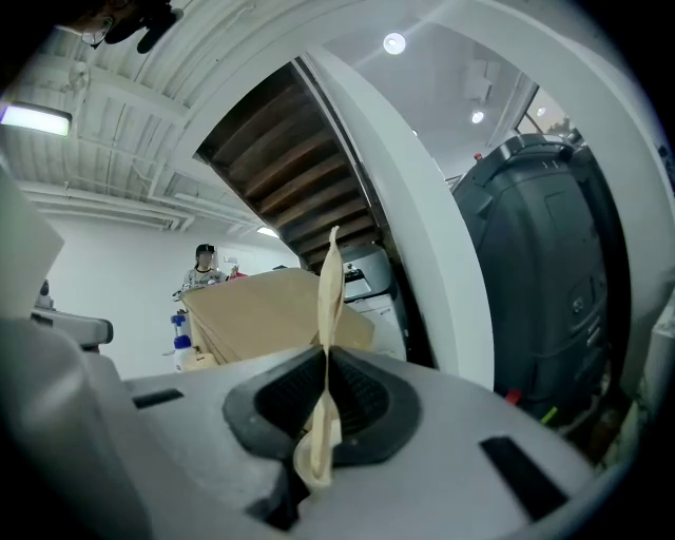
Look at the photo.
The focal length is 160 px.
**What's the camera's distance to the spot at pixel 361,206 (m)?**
1.759 m

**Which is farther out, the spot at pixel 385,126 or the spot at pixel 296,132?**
The spot at pixel 296,132

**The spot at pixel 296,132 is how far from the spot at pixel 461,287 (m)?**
1.678 m

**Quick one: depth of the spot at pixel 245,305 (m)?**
0.325 m

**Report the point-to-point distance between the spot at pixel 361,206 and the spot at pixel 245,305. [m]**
1.738 m

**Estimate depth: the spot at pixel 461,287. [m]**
0.287 m

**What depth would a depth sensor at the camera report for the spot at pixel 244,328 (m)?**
0.268 m

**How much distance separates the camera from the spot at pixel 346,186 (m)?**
1.591 m

